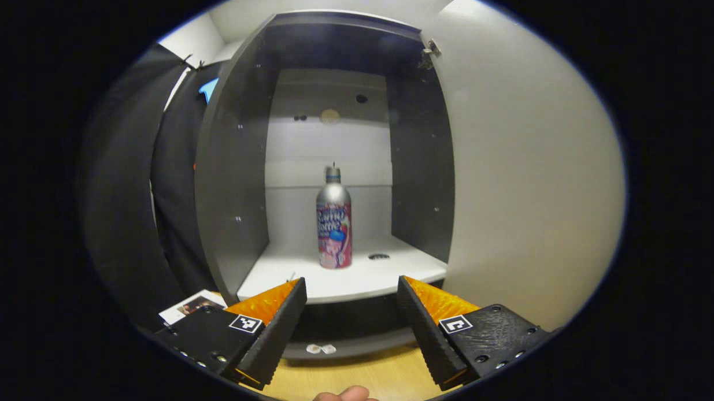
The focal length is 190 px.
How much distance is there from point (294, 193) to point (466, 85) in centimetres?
45.7

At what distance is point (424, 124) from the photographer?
0.34 m

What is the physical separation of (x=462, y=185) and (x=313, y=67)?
55.9cm

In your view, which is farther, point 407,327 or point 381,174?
point 381,174

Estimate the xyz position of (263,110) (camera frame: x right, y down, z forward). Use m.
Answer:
(-0.220, -0.240, 0.346)

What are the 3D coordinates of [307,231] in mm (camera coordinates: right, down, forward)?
(-128, 91, 463)

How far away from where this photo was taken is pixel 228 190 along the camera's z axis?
0.21 metres

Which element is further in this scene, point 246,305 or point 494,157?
point 494,157

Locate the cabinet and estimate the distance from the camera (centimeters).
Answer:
[232,180], 23.0 centimeters

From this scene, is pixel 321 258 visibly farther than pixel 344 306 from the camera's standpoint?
No

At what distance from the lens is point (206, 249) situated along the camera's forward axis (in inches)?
5.85

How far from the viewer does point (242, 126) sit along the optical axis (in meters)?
0.24

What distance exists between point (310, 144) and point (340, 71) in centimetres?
30.8

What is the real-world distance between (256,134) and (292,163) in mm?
132

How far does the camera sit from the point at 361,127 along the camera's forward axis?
48.4 cm

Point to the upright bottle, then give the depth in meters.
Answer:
[334,219], 0.289 meters

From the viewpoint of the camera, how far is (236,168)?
0.24m

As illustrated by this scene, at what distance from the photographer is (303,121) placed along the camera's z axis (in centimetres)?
44.1

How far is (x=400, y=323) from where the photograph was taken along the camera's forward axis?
33.2cm
